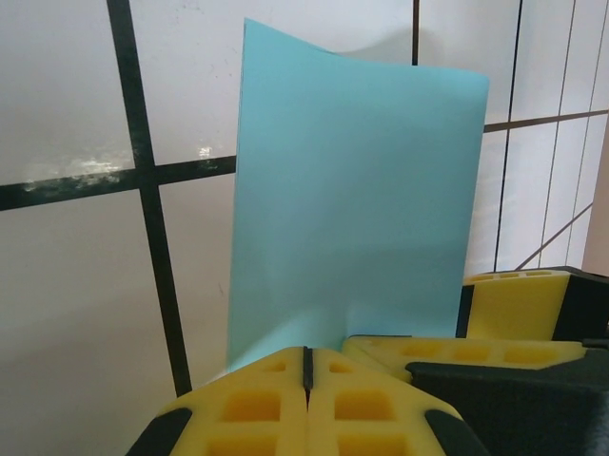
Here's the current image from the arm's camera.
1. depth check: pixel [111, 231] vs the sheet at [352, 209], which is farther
The sheet at [352, 209] sits farther back.
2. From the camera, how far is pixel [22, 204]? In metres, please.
About 0.062 metres.
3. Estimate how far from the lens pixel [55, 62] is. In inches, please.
Roughly 2.4 inches from the viewpoint.
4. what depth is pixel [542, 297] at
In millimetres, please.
Somewhere near 155 millimetres.
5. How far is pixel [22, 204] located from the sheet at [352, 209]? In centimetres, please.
approx 8.5 centimetres
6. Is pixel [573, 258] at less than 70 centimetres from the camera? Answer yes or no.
Yes
